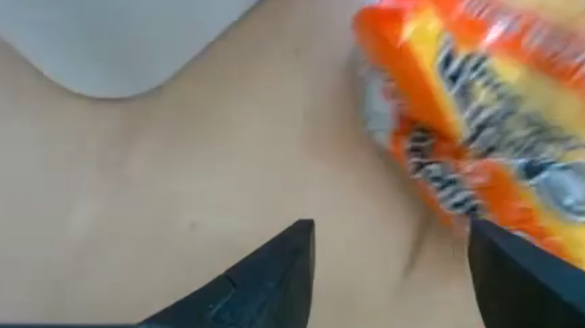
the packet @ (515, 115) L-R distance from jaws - 42 millimeters right
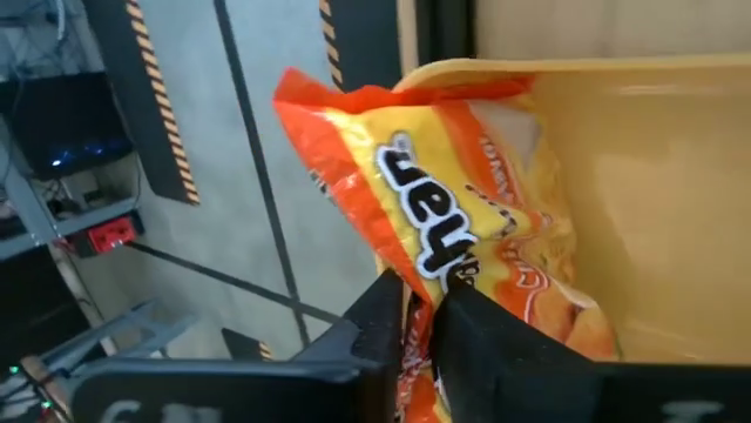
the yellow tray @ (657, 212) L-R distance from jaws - 101 millimeters right
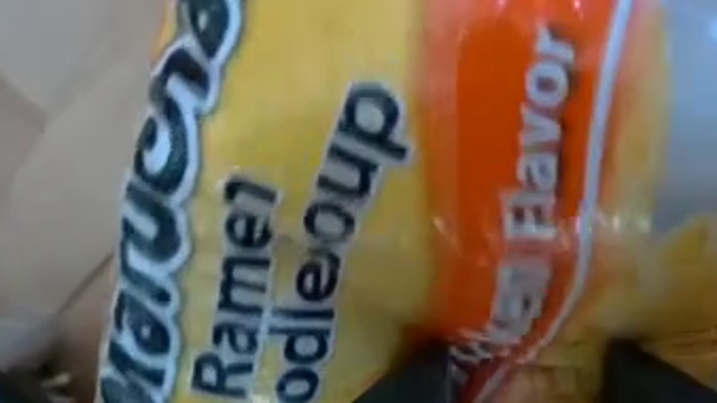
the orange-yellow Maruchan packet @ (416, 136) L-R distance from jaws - 15 millimeters left
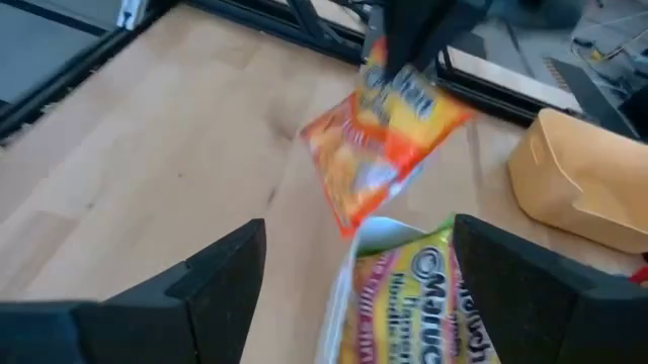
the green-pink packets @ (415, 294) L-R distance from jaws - 43 millimeters right
